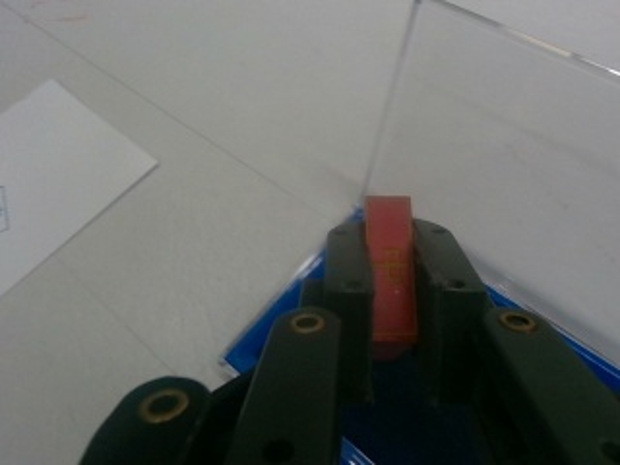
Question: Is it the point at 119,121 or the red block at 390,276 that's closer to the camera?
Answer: The red block at 390,276, by the look of it.

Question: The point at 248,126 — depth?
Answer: I'd estimate 23.1 centimetres.

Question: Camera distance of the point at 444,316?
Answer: It's about 7.4 centimetres away.

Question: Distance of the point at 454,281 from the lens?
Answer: Somewhere near 7.6 centimetres.

